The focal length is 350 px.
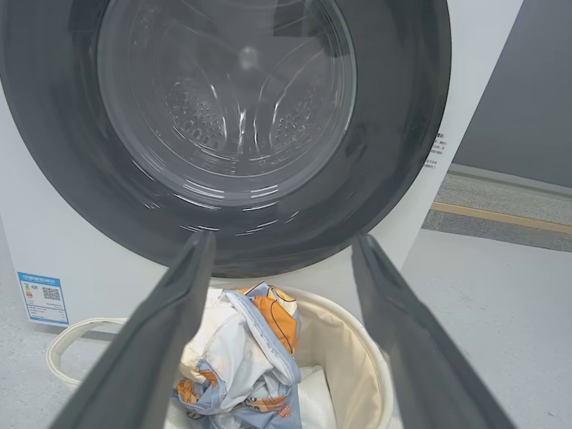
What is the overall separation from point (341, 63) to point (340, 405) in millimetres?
463

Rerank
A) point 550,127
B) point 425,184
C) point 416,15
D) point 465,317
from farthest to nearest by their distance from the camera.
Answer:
point 550,127 → point 465,317 → point 425,184 → point 416,15

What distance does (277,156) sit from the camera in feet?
1.537

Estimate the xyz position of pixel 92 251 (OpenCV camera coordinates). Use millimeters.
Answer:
(-295, 57, 534)

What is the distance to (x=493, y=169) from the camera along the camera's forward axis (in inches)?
57.51

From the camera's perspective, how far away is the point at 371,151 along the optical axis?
1.373ft

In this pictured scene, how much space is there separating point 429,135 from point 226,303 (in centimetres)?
33.7

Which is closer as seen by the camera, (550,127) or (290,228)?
(290,228)

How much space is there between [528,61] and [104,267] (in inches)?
59.42

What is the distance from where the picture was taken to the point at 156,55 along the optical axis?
410mm

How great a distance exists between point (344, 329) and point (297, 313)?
0.076 meters

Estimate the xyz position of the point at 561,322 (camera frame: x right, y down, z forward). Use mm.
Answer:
(777, 305, 943)

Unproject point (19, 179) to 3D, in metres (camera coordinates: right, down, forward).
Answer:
(-0.363, -0.048, 0.468)

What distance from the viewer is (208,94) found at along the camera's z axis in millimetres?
441

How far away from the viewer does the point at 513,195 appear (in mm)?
1330

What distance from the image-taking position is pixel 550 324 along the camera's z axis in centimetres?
93.0

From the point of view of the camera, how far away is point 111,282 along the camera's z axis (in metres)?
0.571

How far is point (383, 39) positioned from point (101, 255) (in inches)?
19.48

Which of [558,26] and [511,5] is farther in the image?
[558,26]

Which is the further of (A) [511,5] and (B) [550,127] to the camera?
(B) [550,127]

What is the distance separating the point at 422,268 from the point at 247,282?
703mm

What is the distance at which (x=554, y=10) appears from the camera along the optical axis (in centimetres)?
112.1

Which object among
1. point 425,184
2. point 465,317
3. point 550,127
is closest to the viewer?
point 425,184
